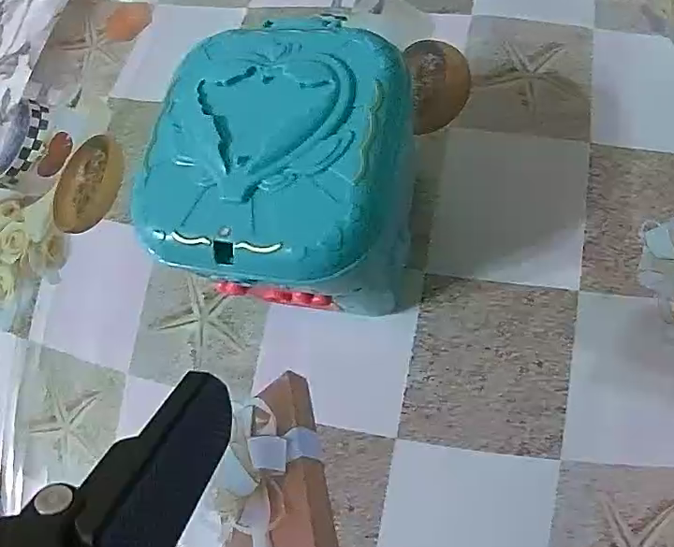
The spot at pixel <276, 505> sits 22 centimeters from the camera.
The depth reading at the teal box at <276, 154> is 16 centimeters.
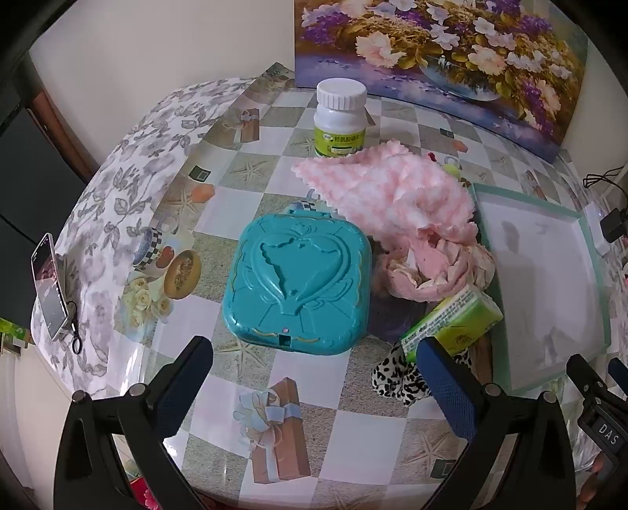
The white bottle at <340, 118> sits 21 centimeters from the camera.
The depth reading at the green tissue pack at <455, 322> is 12 centimeters.
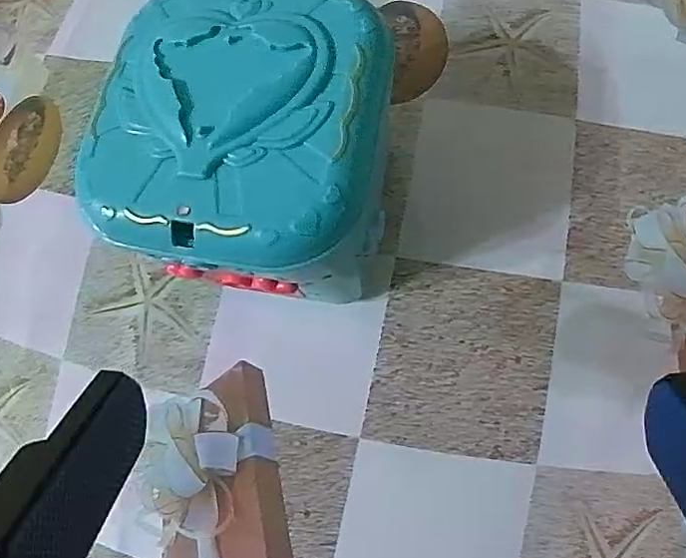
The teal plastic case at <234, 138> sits 14 centimeters from the camera.
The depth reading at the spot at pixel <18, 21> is 27 centimeters.
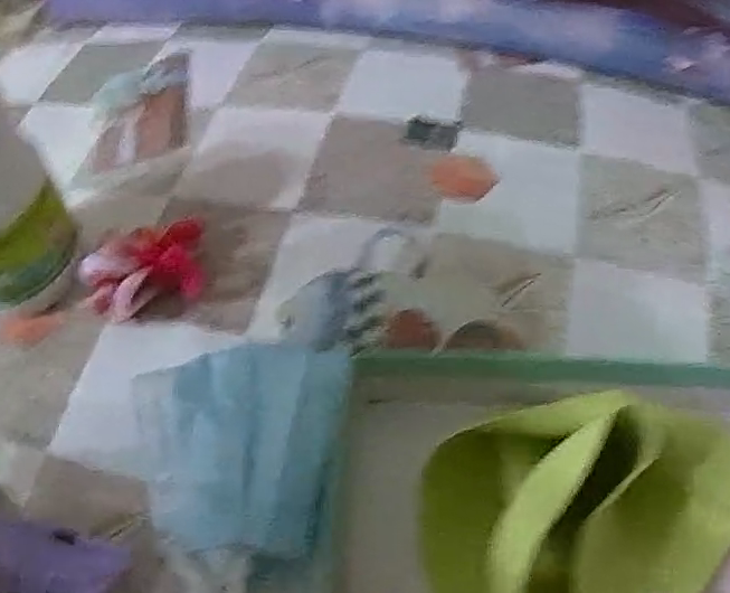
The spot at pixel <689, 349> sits 26 centimeters from the camera.
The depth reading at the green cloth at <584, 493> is 16 centimeters.
